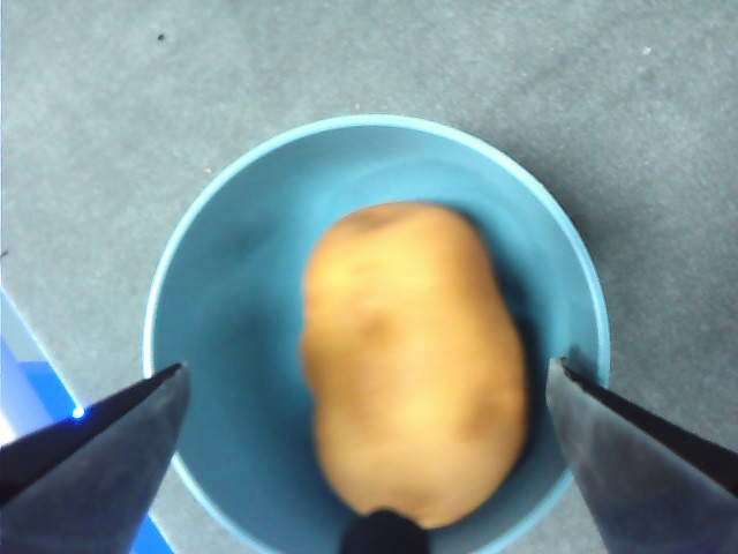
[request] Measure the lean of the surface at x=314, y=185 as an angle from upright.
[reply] ~20 deg.
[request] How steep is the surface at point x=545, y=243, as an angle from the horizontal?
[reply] ~66 deg.
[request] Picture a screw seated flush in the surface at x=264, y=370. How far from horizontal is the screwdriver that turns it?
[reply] ~28 deg.
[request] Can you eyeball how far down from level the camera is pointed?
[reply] ~82 deg.
